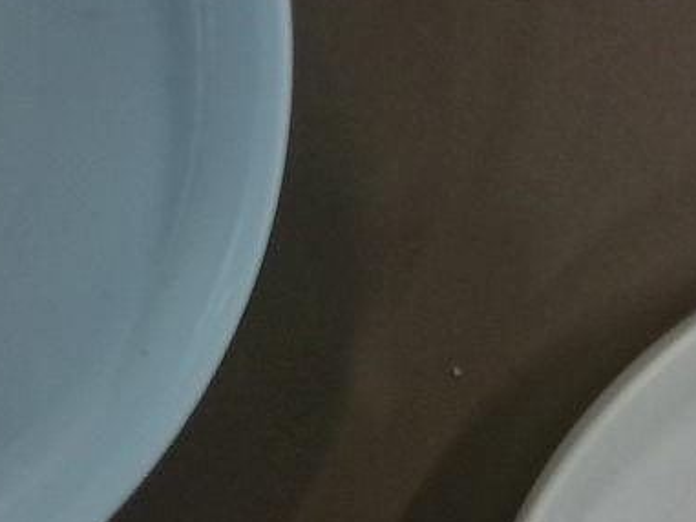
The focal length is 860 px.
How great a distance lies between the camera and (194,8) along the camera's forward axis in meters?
0.127

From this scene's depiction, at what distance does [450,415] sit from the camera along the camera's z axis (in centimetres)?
15.5

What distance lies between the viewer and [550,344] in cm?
15.6

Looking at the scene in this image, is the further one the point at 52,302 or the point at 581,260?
the point at 581,260

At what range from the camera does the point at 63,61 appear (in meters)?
0.129

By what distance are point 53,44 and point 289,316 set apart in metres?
0.056

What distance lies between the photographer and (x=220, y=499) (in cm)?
15.2

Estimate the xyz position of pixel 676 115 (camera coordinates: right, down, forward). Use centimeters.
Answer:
(5.9, -2.6, 15.2)

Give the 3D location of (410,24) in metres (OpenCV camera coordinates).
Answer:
(0.010, -0.039, 0.143)

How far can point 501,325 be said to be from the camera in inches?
6.06

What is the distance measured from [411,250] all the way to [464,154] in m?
0.019

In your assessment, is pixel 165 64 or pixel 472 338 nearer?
pixel 165 64

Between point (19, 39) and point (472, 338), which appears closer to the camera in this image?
point (19, 39)

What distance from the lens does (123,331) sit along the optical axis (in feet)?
0.441

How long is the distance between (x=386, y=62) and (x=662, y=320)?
70mm

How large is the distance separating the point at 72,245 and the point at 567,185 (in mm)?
83

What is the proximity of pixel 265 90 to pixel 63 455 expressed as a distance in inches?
2.52

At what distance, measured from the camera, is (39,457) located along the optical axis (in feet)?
0.446

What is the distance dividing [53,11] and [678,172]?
4.22 inches

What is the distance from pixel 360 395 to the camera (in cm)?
15.2

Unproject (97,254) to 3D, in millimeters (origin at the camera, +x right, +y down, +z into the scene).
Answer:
(-38, -1, 133)
